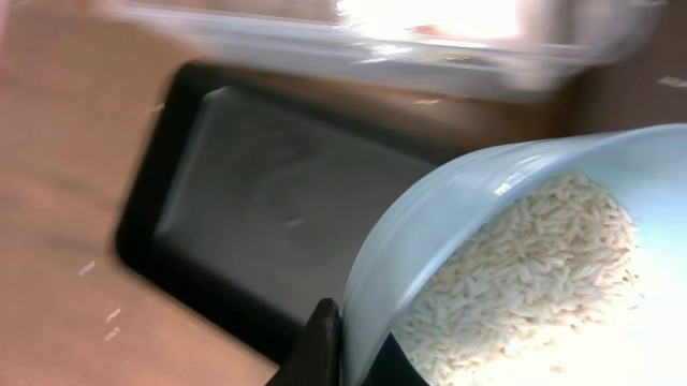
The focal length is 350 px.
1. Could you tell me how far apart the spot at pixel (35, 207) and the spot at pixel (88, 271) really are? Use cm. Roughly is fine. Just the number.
11
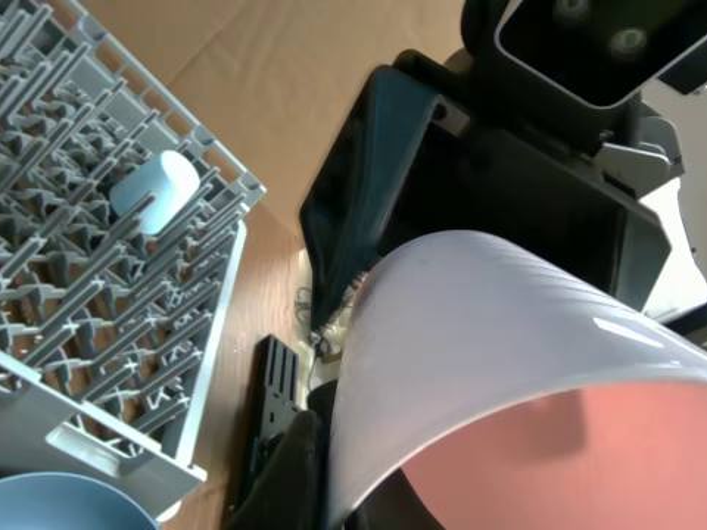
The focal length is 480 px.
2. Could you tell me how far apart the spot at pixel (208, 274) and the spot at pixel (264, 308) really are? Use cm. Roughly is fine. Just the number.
17
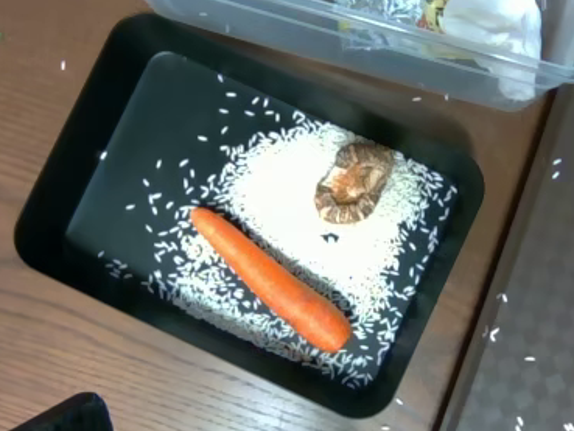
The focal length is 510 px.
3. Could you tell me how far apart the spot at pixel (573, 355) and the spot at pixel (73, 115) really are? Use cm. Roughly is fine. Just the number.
39
